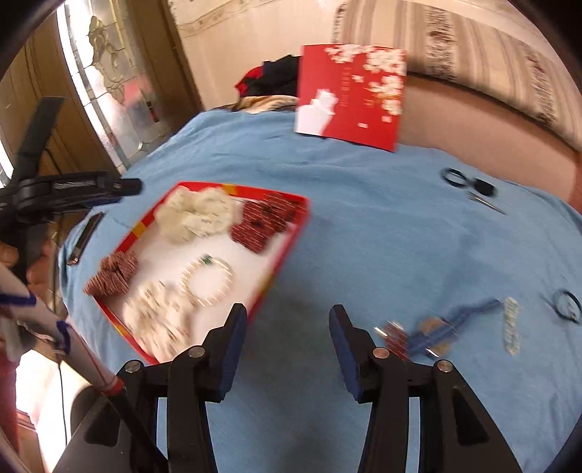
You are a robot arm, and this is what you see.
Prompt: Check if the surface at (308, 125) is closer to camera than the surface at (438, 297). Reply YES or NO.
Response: NO

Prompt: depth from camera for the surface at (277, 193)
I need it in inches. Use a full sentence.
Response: Looking through the camera, the surface at (277, 193) is about 11.6 in away.

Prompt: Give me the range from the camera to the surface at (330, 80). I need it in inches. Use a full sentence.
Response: From where the picture was taken, the surface at (330, 80) is about 14.5 in away.

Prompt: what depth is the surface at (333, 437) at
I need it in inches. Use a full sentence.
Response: The camera sees the surface at (333, 437) at a depth of 5.4 in.

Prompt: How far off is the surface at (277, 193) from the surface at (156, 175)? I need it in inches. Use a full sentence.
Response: In the real scene, the surface at (156, 175) and the surface at (277, 193) are separated by 15.1 in, point to point.

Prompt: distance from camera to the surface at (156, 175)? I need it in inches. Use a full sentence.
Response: The image puts the surface at (156, 175) at a depth of 18.7 in.

